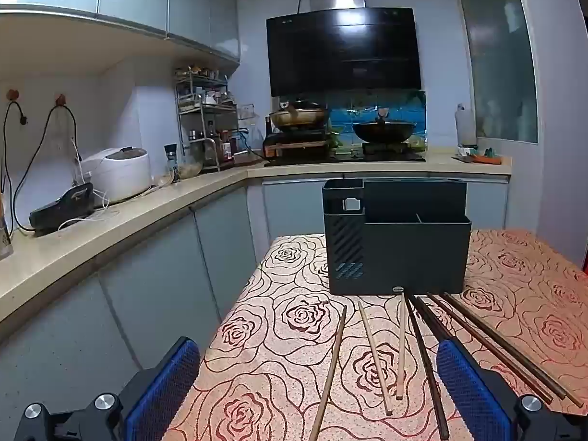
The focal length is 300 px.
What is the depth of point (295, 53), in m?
1.372
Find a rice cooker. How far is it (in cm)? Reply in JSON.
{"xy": [120, 173], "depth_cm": 87.6}
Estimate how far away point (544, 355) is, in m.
0.262
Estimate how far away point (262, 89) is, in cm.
159.8
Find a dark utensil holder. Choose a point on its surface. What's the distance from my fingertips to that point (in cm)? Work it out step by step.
Where the fingertips would meet: pixel (315, 335), depth ≈ 13.1 cm
Dark utensil holder: pixel (392, 233), depth ≈ 39.2 cm
Ahead = object depth - fingertip depth = 39.2 - 13.1 = 26.1 cm
Right of the fingertips ≈ 10.4 cm
Down from the fingertips ≈ -6.9 cm
Straight-line distance = sqrt(ahead^2 + right^2 + down^2) = sqrt(26.1^2 + 10.4^2 + (-6.9)^2) = 28.9 cm
